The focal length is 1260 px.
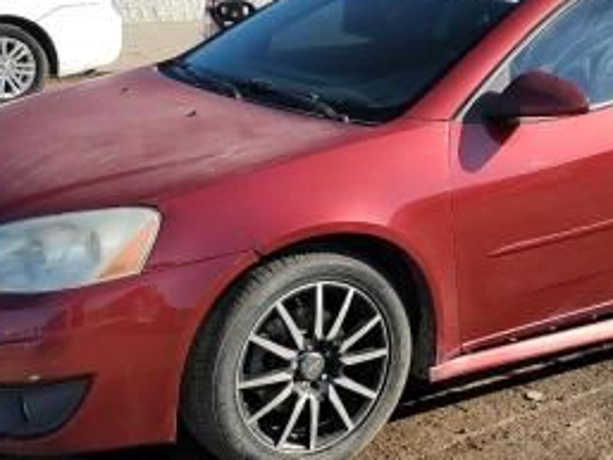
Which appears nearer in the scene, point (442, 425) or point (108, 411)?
point (108, 411)

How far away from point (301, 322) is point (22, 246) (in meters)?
0.80

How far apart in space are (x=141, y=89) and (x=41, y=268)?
1.31 m

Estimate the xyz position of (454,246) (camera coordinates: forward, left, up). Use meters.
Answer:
(3.81, -0.45, -0.05)

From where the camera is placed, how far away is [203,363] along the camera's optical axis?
3.49 m

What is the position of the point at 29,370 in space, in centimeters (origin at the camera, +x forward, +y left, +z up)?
(339, 72, -37)

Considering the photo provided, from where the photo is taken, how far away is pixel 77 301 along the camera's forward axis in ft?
11.1

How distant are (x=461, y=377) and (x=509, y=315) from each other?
12.6 inches

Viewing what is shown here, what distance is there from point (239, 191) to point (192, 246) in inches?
8.2

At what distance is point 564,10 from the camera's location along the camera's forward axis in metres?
4.13

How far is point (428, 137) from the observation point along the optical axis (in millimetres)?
3796

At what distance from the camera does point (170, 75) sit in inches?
188

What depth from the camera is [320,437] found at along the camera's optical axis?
3755 millimetres

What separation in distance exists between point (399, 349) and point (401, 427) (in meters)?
0.43

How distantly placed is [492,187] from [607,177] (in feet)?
1.51

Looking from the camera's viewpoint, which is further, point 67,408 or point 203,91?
point 203,91

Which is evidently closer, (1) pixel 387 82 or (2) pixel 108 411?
(2) pixel 108 411

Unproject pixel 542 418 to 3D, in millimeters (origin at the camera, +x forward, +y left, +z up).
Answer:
(4125, -780, -624)

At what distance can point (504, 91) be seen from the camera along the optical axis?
152 inches

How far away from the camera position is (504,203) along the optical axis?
152 inches

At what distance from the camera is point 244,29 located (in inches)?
197
